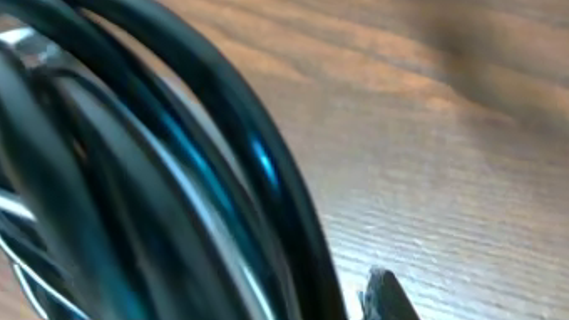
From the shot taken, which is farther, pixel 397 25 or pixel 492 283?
pixel 397 25

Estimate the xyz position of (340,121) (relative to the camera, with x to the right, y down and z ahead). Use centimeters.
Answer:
(2.9, -2.0, 27.4)

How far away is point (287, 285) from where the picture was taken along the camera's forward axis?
0.258 ft

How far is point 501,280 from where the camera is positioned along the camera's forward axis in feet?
0.79

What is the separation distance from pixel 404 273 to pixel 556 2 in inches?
5.70

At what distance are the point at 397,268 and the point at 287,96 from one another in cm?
10.5

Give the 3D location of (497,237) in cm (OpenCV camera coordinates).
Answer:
(9.8, 3.5, 24.1)

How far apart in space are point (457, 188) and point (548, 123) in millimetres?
50

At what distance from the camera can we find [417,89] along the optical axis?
0.849 feet

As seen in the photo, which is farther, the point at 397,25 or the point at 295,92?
the point at 295,92

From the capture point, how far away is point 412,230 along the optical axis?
0.26 meters

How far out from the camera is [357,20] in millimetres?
273

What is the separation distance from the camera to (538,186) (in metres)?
0.23

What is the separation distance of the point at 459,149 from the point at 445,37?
55 mm

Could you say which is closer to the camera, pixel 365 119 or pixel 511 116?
pixel 511 116

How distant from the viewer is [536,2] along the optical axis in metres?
0.24

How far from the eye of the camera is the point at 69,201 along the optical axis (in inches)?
2.74

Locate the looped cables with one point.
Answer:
(168,154)
